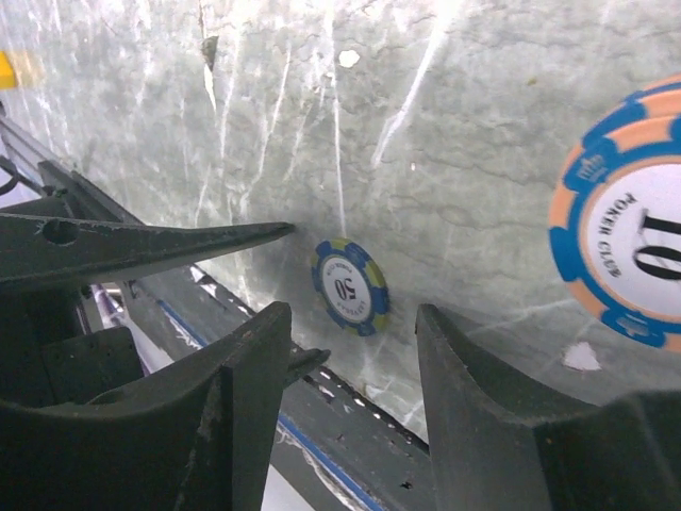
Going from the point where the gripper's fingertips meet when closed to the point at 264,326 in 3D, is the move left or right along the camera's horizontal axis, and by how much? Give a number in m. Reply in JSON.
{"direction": "left", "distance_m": 0.023}

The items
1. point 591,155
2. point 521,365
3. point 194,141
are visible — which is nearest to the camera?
point 591,155

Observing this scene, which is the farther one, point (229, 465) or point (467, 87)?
point (467, 87)

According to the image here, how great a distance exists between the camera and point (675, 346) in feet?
0.245

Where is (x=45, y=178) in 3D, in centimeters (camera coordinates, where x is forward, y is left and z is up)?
(47.8, 29.5, 7.7)

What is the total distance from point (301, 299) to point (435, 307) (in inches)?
3.41

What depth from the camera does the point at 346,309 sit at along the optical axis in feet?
0.606

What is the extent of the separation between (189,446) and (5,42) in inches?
20.69

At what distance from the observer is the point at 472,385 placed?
7.9 cm

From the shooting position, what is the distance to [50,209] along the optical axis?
399 mm

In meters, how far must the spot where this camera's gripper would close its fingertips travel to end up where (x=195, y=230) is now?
0.062

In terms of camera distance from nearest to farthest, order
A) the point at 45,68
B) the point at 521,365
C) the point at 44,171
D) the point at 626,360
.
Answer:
the point at 626,360 < the point at 521,365 < the point at 45,68 < the point at 44,171

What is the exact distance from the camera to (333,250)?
0.177 meters

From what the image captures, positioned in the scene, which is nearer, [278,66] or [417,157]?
[417,157]

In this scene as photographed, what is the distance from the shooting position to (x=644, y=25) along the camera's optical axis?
81mm

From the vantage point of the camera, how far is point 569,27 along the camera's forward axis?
0.090m

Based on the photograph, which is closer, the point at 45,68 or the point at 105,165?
the point at 105,165

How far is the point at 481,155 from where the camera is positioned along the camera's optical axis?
0.116 m

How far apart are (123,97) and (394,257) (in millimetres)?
214

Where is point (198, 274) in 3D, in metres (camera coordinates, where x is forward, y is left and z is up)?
(0.290, 0.087, -0.011)

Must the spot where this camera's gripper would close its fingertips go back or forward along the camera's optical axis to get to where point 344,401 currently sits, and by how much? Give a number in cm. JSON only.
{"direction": "forward", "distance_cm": 6.2}

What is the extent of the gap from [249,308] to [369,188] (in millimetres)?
128

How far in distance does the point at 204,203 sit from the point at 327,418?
128 mm

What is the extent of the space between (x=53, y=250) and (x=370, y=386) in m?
0.124

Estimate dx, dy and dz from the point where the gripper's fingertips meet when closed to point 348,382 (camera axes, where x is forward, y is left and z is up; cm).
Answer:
(5.5, 0.0, -3.8)

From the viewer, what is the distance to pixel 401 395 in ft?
0.584

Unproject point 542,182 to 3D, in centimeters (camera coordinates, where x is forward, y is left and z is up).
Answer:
(10.6, -4.8, 1.7)
